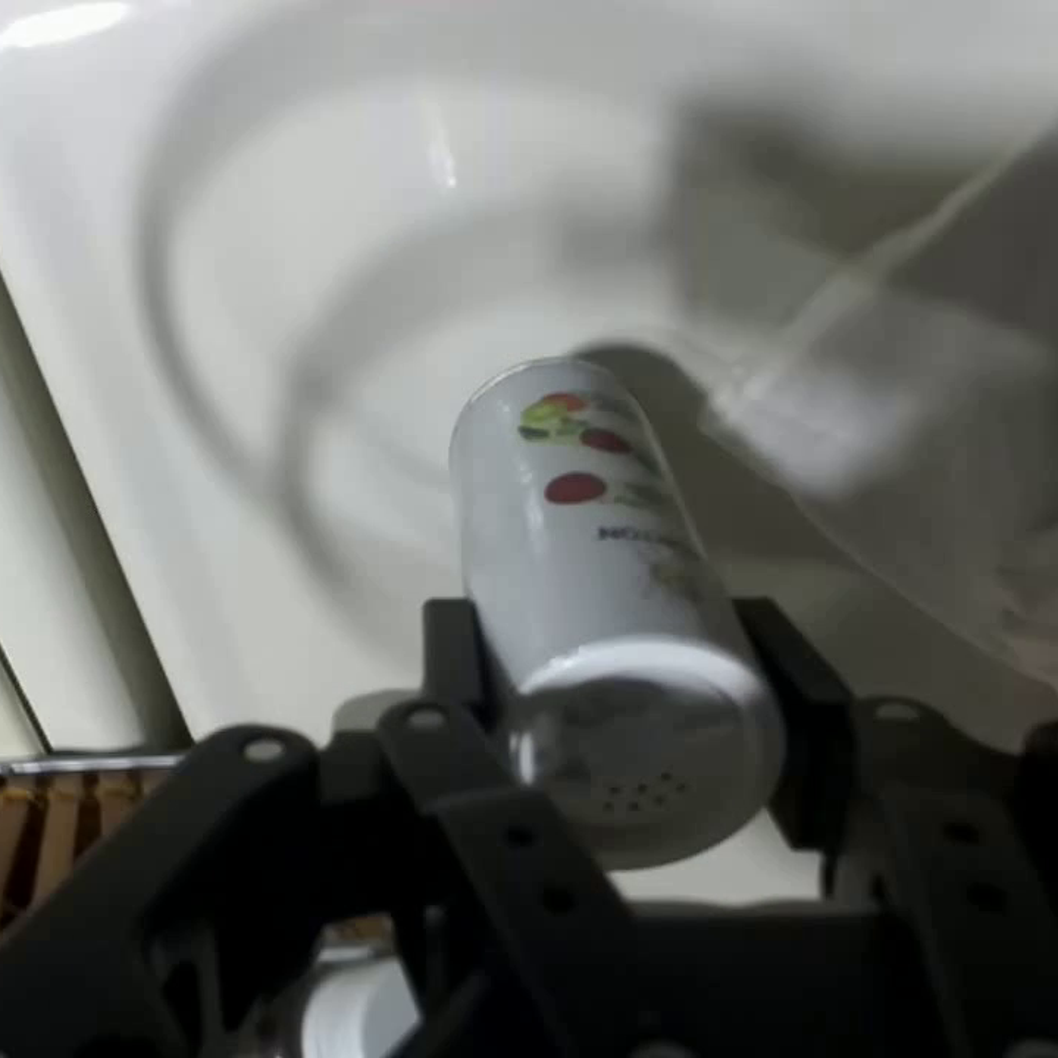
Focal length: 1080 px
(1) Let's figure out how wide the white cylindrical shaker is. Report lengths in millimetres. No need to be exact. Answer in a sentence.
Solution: Measured across, the white cylindrical shaker comes to 35 mm.
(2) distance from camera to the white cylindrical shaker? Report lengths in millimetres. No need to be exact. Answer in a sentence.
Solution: The camera sees the white cylindrical shaker at a depth of 163 mm.
